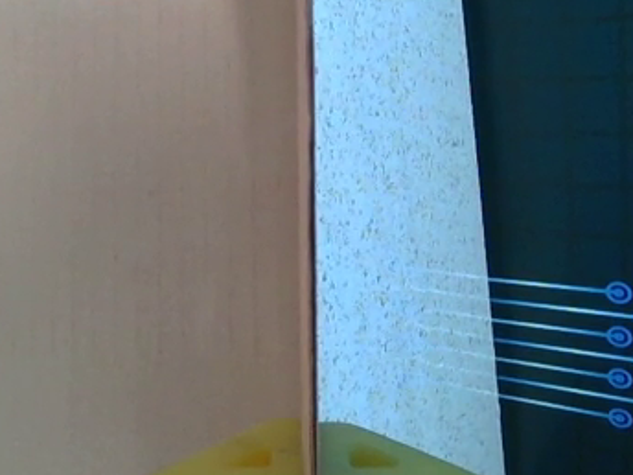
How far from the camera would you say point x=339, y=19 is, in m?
0.322 m.
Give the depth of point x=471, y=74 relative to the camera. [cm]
48.9 cm.
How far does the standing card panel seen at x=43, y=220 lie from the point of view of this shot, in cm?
16.9 cm.
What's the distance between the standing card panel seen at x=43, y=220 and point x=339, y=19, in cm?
19.5 cm.
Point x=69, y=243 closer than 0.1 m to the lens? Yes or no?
No.
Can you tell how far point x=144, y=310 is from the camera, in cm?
16.4 cm.
